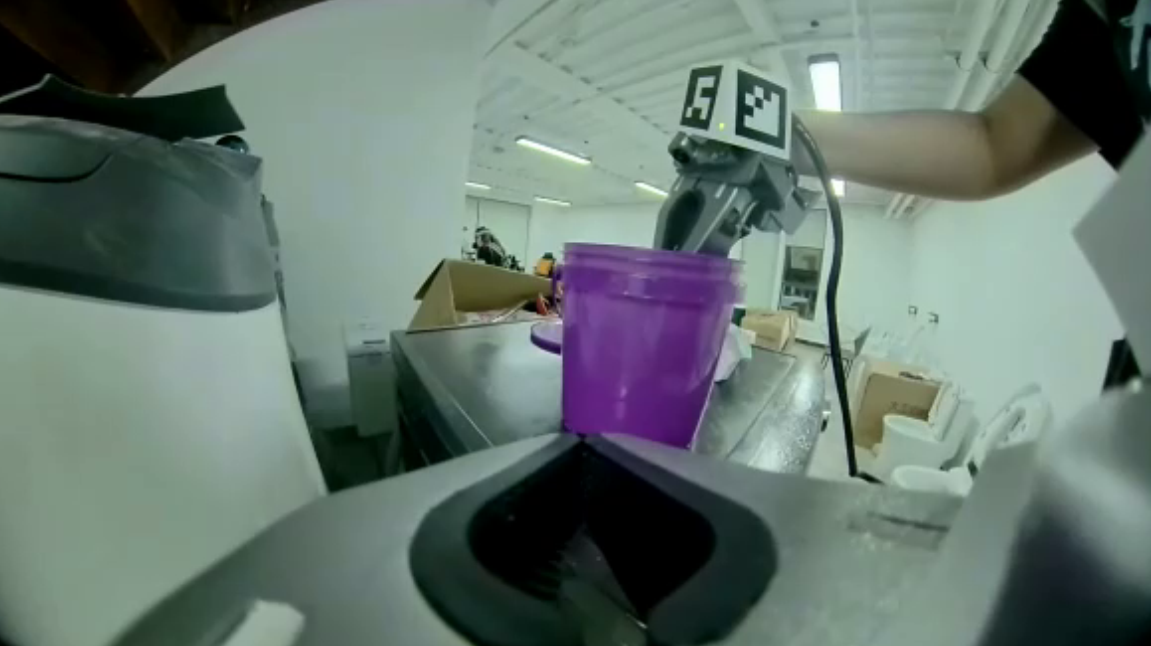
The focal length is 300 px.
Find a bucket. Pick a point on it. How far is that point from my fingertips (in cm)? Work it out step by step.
Where the fingertips would meet: pixel (594, 422), depth ≈ 11.0 cm
Bucket: pixel (645, 315), depth ≈ 20.6 cm
Forward = object depth - fingertip depth = 20.6 - 11.0 = 9.6 cm
Right of the fingertips ≈ 4.2 cm
Down from the fingertips ≈ -3.2 cm
Total distance = sqrt(forward^2 + right^2 + down^2) = sqrt(9.6^2 + 4.2^2 + (-3.2)^2) = 11.0 cm
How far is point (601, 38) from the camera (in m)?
1.821
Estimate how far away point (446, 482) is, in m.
0.069
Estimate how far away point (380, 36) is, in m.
0.952
